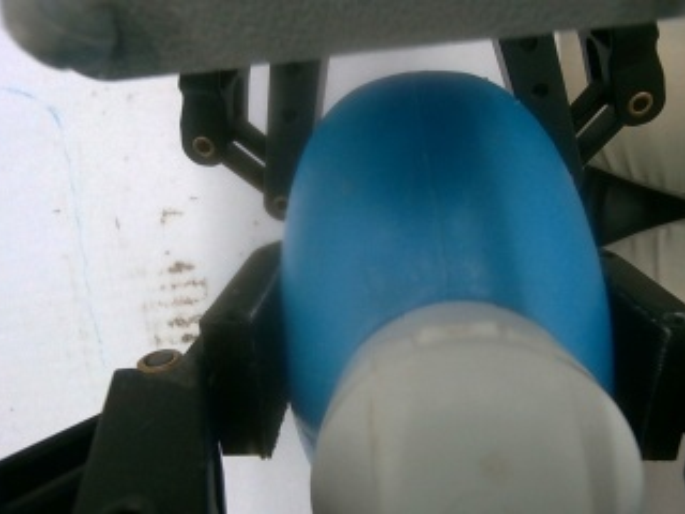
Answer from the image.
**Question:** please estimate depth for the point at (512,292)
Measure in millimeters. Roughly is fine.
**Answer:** 71 mm

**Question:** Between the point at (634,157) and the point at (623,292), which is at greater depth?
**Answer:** the point at (634,157)

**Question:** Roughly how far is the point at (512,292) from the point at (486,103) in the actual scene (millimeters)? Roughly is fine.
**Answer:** 34 mm

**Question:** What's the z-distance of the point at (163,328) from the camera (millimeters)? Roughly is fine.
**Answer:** 307 mm

